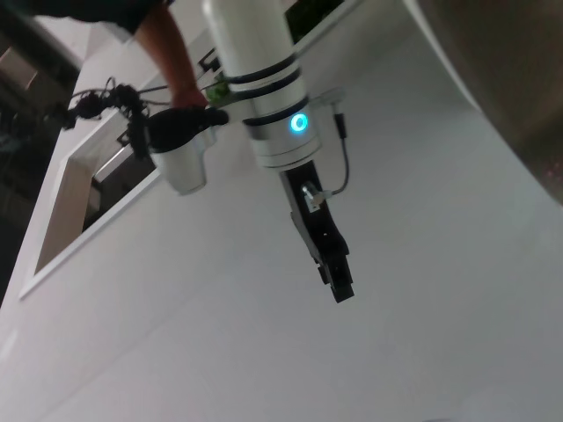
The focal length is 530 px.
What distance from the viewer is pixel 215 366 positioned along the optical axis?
64.6 centimetres

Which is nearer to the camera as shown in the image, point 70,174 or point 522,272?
point 522,272

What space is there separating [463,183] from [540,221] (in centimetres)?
9.7

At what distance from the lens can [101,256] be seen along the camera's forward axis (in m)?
1.012

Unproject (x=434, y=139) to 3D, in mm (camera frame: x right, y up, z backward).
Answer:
(187, 88, -635)

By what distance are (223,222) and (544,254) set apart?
466mm

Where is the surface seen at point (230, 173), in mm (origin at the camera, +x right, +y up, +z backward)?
(-76, 66, -891)

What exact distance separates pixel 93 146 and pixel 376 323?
1.102 meters

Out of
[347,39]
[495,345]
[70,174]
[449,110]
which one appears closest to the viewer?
[495,345]

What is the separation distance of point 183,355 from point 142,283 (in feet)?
0.673

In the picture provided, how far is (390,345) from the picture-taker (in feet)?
1.685

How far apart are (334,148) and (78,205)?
0.853 metres

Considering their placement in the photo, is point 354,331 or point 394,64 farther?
point 394,64

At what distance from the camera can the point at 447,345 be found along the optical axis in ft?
1.574

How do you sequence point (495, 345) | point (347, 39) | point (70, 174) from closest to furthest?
point (495, 345) < point (347, 39) < point (70, 174)

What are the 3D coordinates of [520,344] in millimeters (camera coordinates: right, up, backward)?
(200, -107, -443)

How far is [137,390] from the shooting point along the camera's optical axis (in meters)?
0.712

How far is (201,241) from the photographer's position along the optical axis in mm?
825

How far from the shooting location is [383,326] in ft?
1.739

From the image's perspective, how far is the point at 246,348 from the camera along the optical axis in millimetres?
630

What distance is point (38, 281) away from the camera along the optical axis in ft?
3.743

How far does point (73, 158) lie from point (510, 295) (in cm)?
122.8

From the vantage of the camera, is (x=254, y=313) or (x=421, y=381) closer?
(x=421, y=381)
